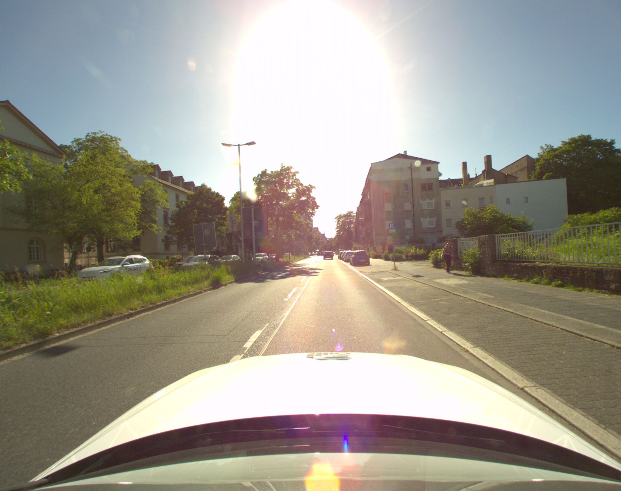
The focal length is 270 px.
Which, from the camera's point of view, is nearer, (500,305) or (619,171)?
(500,305)

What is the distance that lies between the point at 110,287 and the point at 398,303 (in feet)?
27.5

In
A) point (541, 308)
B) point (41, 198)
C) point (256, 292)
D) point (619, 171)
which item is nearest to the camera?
point (541, 308)

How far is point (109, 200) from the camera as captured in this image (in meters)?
26.6

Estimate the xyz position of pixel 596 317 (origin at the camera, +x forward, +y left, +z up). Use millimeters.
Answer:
(4720, -5332, -1328)

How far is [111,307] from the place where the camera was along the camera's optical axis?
664 centimetres

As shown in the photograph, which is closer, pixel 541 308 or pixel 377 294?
pixel 541 308

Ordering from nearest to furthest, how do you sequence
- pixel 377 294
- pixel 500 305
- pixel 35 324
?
pixel 35 324, pixel 500 305, pixel 377 294

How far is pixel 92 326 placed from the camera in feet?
19.2

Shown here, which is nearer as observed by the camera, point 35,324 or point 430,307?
point 35,324

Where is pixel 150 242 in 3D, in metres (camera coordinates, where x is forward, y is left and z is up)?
(44.19, 25.19, 0.43)

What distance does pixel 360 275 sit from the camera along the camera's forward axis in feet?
56.4

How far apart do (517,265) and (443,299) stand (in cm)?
473

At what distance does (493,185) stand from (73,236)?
62807 millimetres

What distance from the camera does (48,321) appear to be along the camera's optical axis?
17.5 feet

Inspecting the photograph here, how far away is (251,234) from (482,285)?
19.4 m

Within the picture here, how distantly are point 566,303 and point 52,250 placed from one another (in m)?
39.1

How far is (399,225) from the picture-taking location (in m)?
53.7

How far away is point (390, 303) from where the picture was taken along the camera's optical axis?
768 centimetres

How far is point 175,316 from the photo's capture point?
6920 mm

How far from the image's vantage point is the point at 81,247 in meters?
24.3

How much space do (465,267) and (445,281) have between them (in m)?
4.25

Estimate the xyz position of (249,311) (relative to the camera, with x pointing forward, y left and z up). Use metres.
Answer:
(6.94, 1.54, -1.66)
